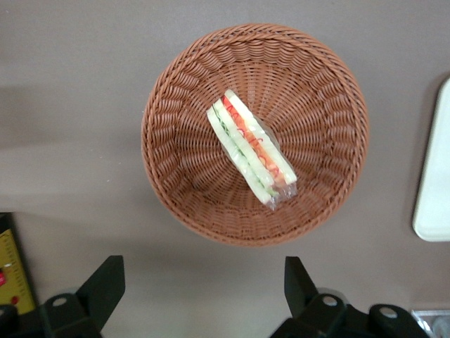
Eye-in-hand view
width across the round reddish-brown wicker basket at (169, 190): 11 in
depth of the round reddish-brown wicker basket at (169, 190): 15 in
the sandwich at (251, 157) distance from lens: 12 in
